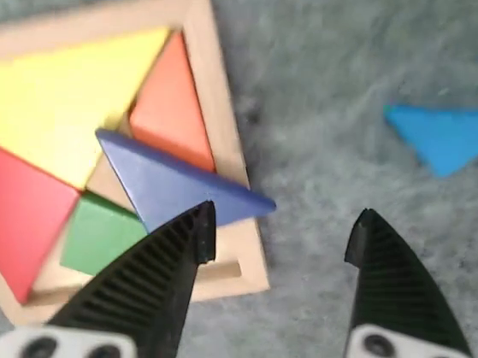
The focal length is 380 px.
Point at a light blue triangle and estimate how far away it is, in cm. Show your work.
Pixel: (451, 136)
Edges: (441, 175), (445, 111)
Apparent size = sqrt((445 - 441)**2 + (175 - 111)**2) = 64 px
Actual size ~ 2.4 cm
Depth = focal length * actual size / apparent size = 380 * 2.4 / 64 = 14.2 cm
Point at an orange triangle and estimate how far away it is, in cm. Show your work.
Pixel: (168, 107)
Edges: (129, 117), (198, 100)
Apparent size = sqrt((198 - 129)**2 + (117 - 100)**2) = 71 px
Actual size ~ 2.5 cm
Depth = focal length * actual size / apparent size = 380 * 2.5 / 71 = 13.4 cm
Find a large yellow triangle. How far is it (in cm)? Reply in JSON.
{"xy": [53, 110], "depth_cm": 13.4}
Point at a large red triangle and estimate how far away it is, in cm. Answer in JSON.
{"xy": [6, 204], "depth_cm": 15.1}
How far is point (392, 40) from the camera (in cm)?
13.1
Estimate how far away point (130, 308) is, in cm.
8.3
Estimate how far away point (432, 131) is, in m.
0.135
